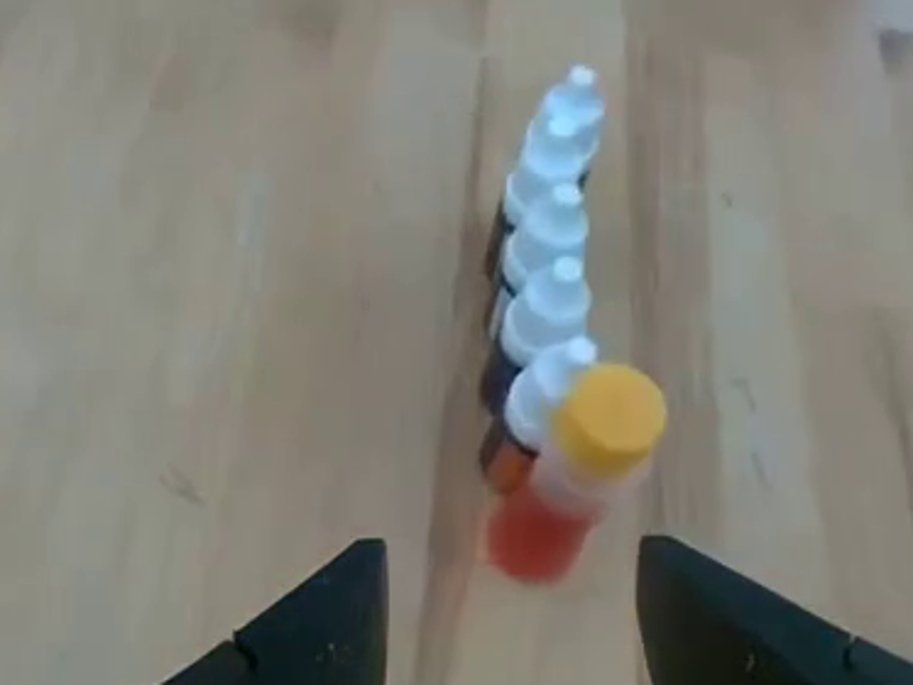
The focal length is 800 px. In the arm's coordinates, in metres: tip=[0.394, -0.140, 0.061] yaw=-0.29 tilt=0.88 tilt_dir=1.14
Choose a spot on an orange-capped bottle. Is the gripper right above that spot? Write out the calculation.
Orange-capped bottle: at (564, 478)
Spot straight below the gripper: (435, 669)
Offset right in the image ≈ 0.014 m
Offset up in the image ≈ 0.021 m
Image right, in the arm's axes = (cos(yaw), sin(yaw)) = (cos(-0.29), sin(-0.29)) = (0.958, -0.286)
Image up, in the arm's axes = (-sin(yaw), cos(yaw)) = (0.286, 0.958)
Move = offset right × image right + offset up × image up = 0.014 × (0.958, -0.286) + 0.021 × (0.286, 0.958) = (0.019, 0.016) m
Target = tip + move = (0.394, -0.140) + (0.019, 0.016) = (0.413, -0.124) m
Length of the move = √(0.019² + 0.016²) = 0.025 m
Lined up (within 0.02 m)? 0.025 ≥ 0.02, so no
